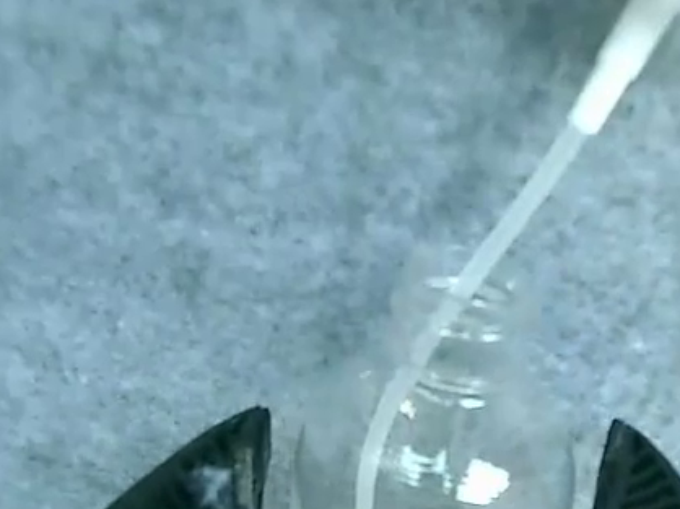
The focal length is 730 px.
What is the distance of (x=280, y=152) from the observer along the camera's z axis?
0.112 m

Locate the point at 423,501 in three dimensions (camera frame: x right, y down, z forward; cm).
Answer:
(1.4, 4.2, 12.4)

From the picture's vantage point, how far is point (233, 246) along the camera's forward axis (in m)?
0.119

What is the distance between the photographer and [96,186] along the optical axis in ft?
0.384

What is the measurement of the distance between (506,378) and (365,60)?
56mm

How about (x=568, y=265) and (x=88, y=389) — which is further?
(x=88, y=389)

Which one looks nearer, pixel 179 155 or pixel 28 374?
pixel 179 155

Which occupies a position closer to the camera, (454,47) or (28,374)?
(454,47)

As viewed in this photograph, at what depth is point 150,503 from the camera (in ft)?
0.324

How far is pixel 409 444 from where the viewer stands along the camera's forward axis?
0.396 feet

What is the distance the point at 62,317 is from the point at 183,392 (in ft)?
0.081

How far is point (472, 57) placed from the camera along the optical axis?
10.3 cm

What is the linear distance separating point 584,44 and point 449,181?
0.026 meters

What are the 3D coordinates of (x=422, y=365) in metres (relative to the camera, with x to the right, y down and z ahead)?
(0.014, 0.018, 0.120)

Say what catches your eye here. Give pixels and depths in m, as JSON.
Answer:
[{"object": "thin tube", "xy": [495, 246], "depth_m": 0.114}]

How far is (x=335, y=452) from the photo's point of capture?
0.125 metres

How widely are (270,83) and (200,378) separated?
0.054 metres

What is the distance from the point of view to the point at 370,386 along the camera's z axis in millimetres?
123
